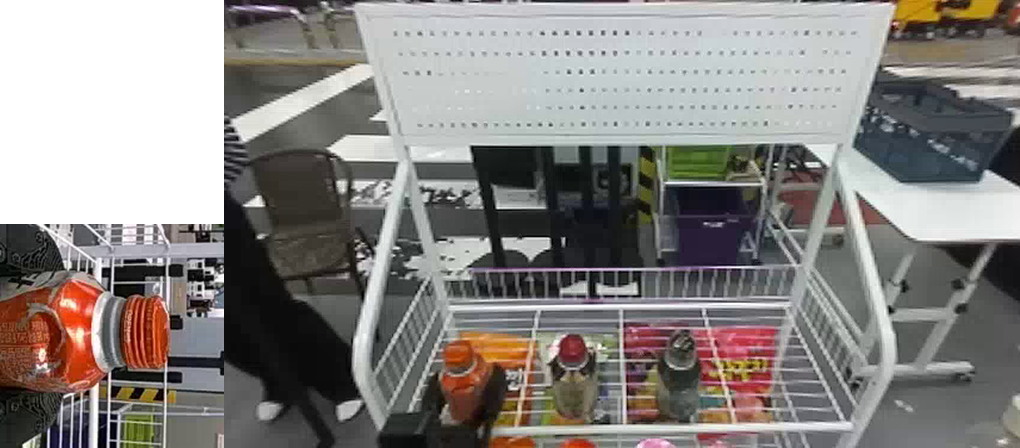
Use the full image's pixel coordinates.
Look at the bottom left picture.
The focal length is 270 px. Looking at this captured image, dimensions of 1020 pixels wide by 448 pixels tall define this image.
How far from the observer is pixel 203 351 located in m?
1.733

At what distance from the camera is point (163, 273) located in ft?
4.983

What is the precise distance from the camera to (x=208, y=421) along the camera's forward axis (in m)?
1.868

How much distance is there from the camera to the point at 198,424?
74.49 inches

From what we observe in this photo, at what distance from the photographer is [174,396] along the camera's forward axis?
1941mm

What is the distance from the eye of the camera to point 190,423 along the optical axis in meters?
1.912

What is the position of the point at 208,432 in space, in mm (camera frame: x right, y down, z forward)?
(691, 695, 1862)

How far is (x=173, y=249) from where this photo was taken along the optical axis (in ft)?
1.124

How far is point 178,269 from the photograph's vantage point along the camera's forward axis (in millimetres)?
1490

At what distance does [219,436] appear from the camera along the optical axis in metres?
1.828
